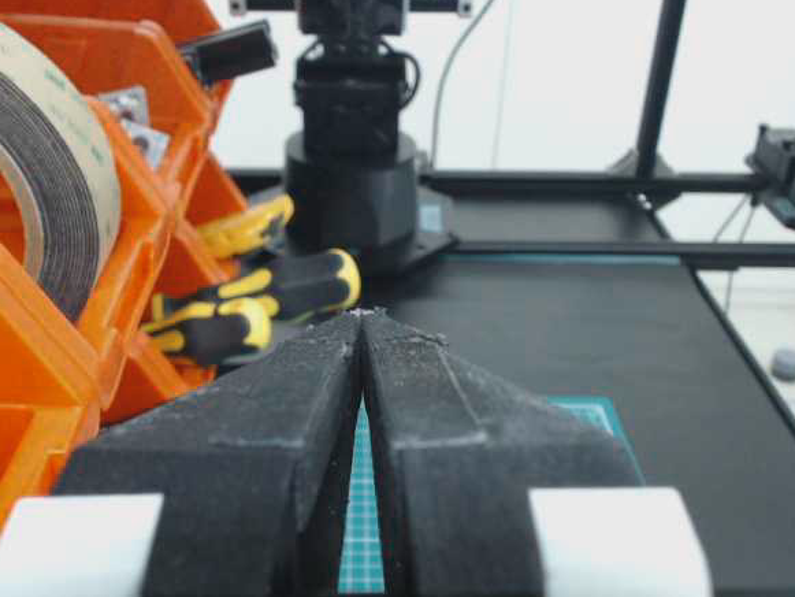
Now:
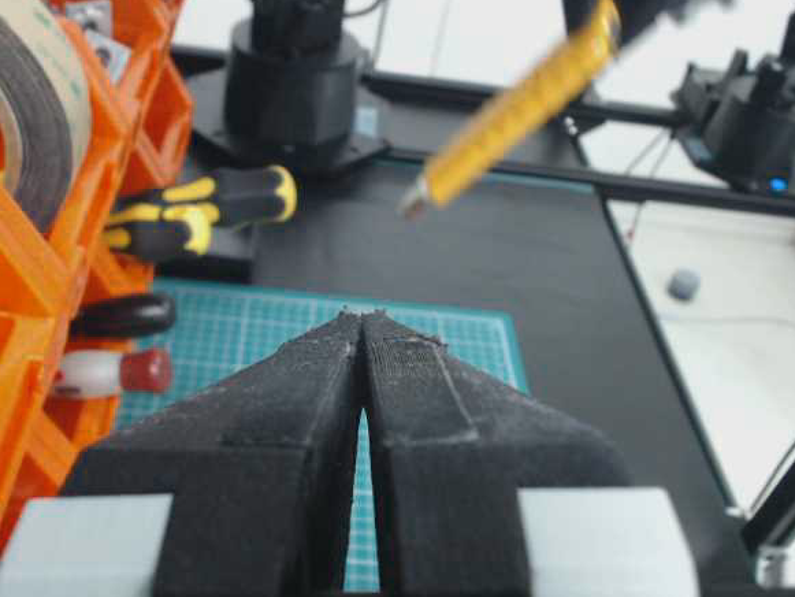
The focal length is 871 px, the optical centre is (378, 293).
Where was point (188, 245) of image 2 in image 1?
[247, 340]
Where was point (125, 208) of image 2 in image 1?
[178, 309]
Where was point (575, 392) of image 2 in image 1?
[695, 476]
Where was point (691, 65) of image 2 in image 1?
[763, 126]
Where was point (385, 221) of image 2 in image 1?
[460, 314]
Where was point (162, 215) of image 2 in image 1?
[217, 311]
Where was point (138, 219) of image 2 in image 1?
[192, 318]
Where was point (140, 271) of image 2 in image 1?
[198, 375]
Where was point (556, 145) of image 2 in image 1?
[632, 222]
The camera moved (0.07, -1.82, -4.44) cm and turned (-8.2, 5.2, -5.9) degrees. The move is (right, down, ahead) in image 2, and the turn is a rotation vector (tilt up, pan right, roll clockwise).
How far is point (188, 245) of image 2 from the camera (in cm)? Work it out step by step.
Match in image 1: (247, 340)
Lens distortion: small
Without the rotation = (247, 340) rotated by (8.2, -5.2, 5.9) degrees = (166, 197)
Shift in y = 197 − 245 = -48 px
Pixels from centre = 197 − 293 = -96 px
Depth = (focal length × move down − pixels from centre × move ahead) / shift = (871 × (-1.82) − (-96) × (-4.44)) / (-48) = (-1585.22 − 426.24) / (-48) = -2011.46 / (-48) = 41.9 cm
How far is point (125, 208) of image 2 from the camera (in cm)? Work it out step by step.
Match in image 1: (178, 309)
Lens distortion: small
Without the rotation = (178, 309) rotated by (8.2, -5.2, 5.9) degrees = (96, 157)
Shift in y = 157 − 208 = -51 px
Pixels from centre = 157 − 293 = -136 px
Depth = (focal length × move down − pixels from centre × move ahead) / shift = (871 × (-1.82) − (-136) × (-4.44)) / (-51) = (-1585.22 − 603.84) / (-51) = -2189.06 / (-51) = 42.9 cm
